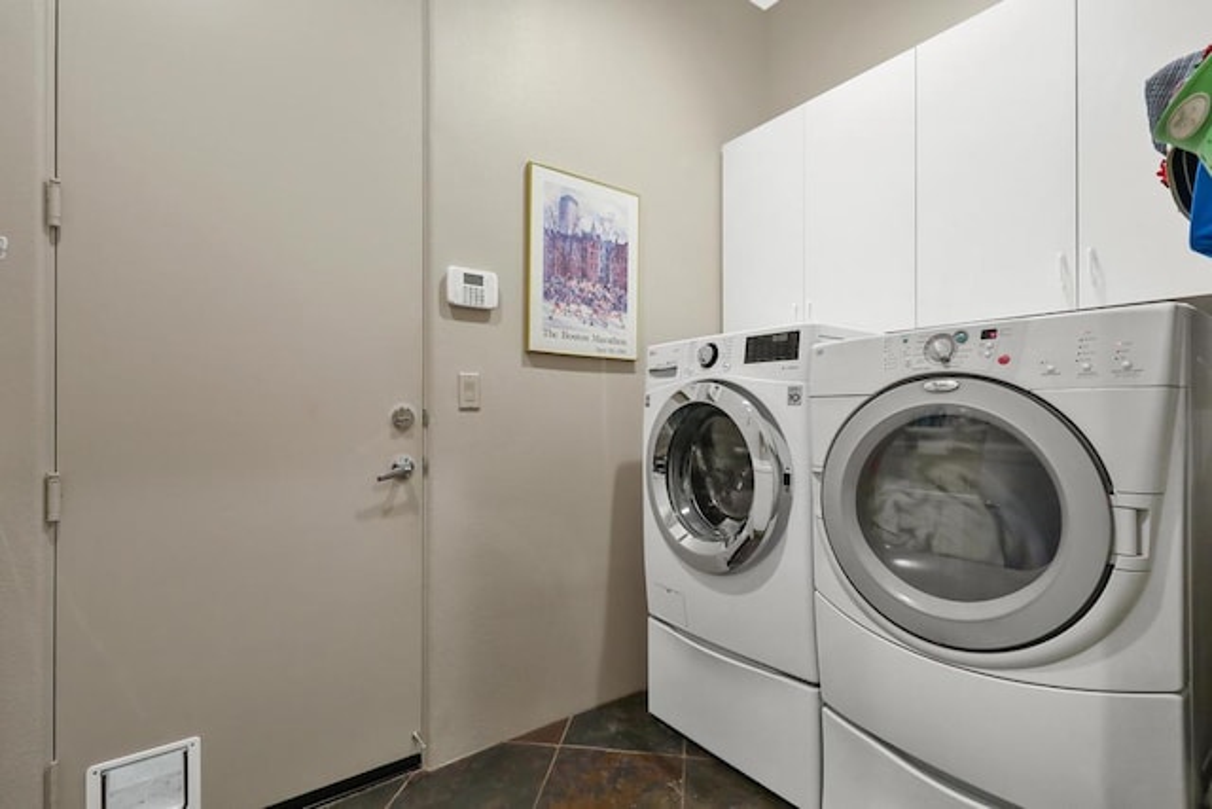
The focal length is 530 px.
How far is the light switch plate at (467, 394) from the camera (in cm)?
161.3
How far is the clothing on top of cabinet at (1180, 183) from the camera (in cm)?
85.5
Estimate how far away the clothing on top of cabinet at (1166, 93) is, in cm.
82.3
